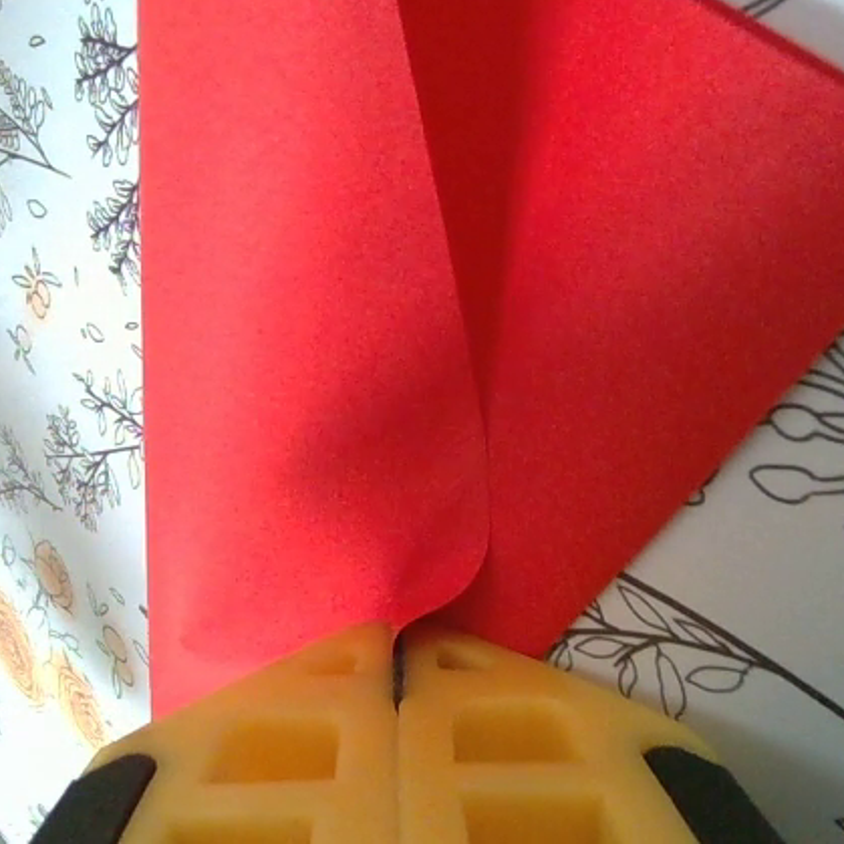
You're looking through the wrist camera. How would you move to aim straight at the bright red creased paper sheet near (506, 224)? 0.9 cm to the right, 5.3 cm up.
